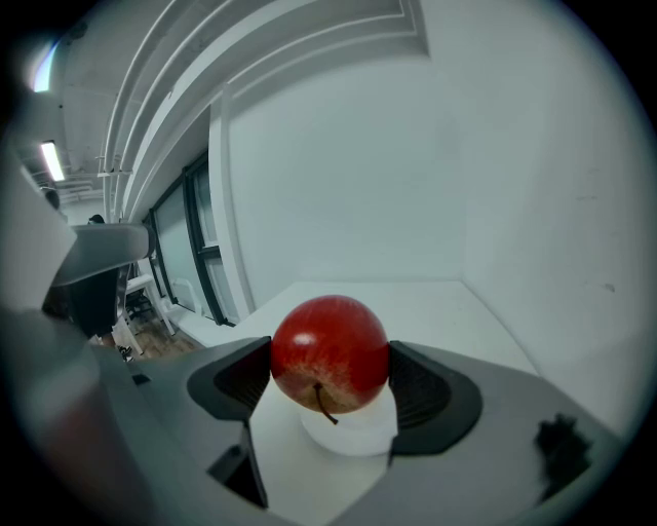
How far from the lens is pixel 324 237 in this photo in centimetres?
54.1

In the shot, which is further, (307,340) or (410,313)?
(410,313)

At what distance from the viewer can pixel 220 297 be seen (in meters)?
1.34

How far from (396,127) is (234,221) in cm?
76.0

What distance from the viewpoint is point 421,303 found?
1.146ft

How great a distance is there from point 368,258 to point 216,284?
148.7cm

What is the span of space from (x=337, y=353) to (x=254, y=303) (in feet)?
2.80

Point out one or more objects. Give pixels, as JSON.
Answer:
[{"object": "small white plate", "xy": [349, 436]}]

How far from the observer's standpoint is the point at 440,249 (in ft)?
1.40

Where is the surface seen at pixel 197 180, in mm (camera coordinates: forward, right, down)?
(1069, -1225, -760)

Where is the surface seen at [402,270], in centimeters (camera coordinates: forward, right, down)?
(48.4, 24.3, 2.8)

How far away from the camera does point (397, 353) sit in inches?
2.69

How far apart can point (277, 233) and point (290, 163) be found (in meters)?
0.27

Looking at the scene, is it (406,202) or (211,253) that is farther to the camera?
(211,253)

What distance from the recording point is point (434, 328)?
0.850 feet

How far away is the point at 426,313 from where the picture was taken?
30.8cm

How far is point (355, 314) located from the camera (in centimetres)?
7.5
